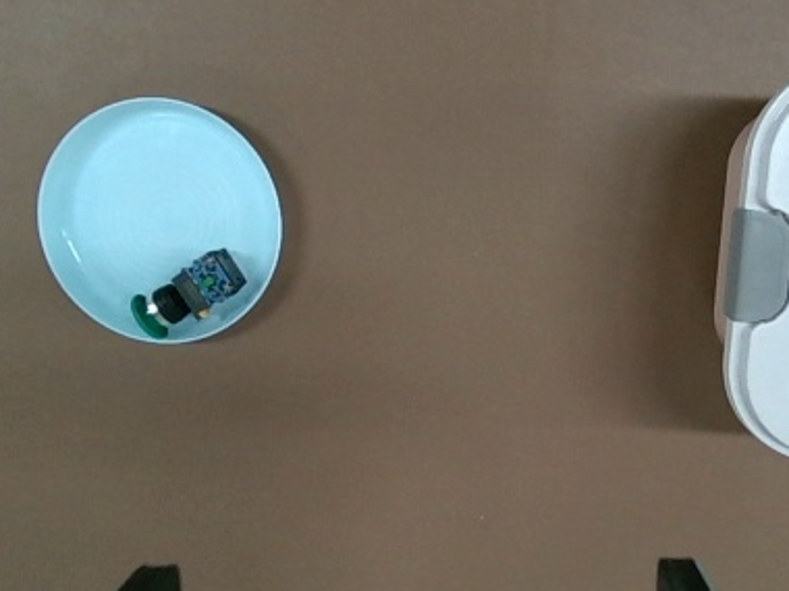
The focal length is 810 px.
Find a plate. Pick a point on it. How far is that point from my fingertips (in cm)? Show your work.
Where the fingertips would meet: at (425, 575), depth: about 16.4 cm
Plate: at (152, 185), depth: about 60.9 cm
Ahead = object depth - fingertip depth = 60.9 - 16.4 = 44.5 cm
Right of the fingertips: about -23.5 cm
Down from the fingertips: about -12.8 cm
Straight-line distance = sqrt(ahead^2 + right^2 + down^2) = sqrt(44.5^2 + (-23.5)^2 + (-12.8)^2) = 51.9 cm
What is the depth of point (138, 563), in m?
0.669
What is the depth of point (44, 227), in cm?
60.3
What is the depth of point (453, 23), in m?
0.585
